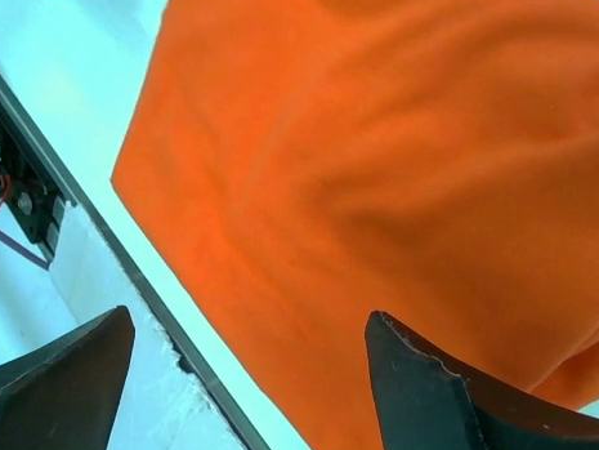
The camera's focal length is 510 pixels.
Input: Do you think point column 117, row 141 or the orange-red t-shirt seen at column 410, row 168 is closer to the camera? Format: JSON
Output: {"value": "orange-red t-shirt seen at column 410, row 168"}
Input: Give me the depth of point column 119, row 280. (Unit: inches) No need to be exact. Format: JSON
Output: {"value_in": 14}
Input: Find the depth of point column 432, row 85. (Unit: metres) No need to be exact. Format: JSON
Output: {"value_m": 0.17}
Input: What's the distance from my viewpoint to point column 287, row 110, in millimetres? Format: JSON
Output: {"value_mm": 216}
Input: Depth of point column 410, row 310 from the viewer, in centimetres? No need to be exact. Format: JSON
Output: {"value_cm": 19}
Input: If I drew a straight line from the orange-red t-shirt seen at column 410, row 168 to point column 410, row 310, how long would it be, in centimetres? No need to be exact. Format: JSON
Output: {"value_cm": 5}
